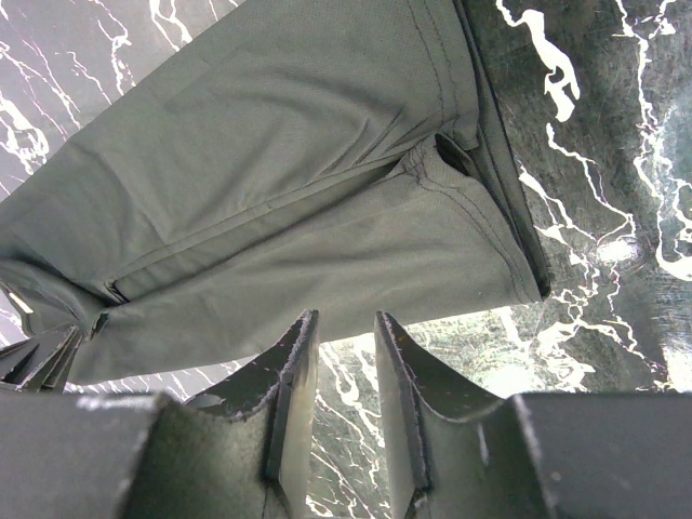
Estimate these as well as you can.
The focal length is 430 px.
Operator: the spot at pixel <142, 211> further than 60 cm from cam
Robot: Nope.
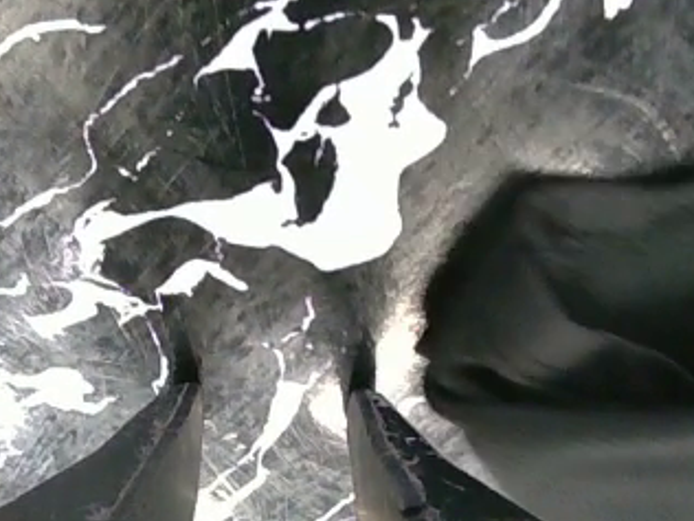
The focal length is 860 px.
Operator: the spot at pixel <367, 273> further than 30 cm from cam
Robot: Nope.
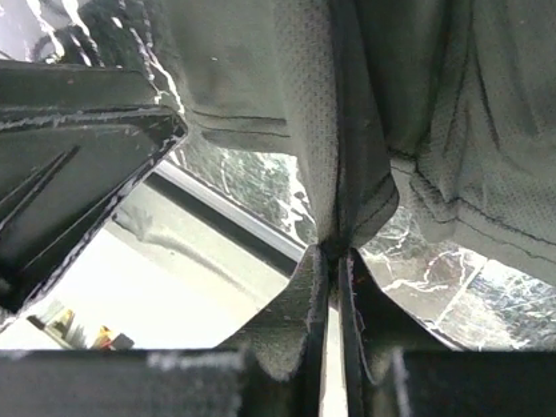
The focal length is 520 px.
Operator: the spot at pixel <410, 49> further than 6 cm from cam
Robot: Yep.
